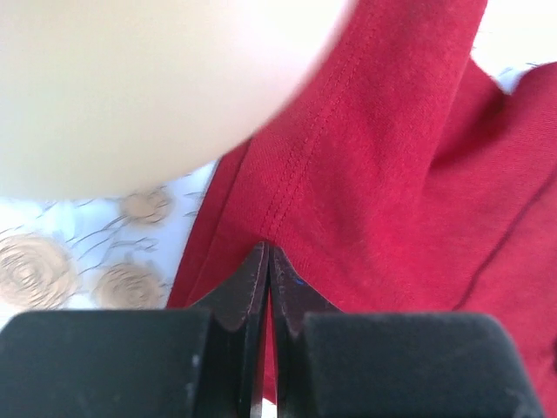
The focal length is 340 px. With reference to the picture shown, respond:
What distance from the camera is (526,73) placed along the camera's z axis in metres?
0.144

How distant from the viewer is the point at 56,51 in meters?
0.127

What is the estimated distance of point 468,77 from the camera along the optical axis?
0.462 feet

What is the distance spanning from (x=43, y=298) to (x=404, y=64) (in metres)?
0.173

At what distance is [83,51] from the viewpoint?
0.418 feet

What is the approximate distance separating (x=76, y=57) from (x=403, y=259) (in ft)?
0.518

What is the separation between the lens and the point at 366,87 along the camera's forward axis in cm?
13.5

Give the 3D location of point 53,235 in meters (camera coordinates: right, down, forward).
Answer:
(-0.088, 0.009, 0.136)

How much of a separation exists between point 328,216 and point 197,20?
9.1cm

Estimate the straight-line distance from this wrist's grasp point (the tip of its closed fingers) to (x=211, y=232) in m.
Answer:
0.026

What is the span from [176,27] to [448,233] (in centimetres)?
14.4

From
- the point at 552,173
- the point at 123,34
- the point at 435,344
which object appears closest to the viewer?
the point at 435,344

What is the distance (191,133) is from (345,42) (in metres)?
0.071

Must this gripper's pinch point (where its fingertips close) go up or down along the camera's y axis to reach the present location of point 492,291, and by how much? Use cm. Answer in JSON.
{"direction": "down", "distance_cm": 2.0}

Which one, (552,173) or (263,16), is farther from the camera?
(552,173)

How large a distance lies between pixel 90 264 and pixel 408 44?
155 millimetres

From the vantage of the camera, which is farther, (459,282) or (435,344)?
(459,282)

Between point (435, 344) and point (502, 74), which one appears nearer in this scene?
point (435, 344)

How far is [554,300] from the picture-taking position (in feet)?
0.561

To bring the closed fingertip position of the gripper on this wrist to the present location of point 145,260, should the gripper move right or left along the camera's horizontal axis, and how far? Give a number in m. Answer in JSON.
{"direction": "left", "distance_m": 0.052}

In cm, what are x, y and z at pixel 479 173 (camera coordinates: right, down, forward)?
(9.1, -1.7, 14.8)

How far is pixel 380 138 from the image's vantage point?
13.6cm

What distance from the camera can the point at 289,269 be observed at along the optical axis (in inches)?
4.44

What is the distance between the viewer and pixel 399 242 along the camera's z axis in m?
0.151

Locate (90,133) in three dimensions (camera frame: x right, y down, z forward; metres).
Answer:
(-0.071, -0.031, 0.132)

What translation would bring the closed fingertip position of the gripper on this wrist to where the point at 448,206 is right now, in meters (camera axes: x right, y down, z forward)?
(0.080, -0.020, 0.002)

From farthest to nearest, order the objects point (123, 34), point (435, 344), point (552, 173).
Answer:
point (552, 173), point (123, 34), point (435, 344)
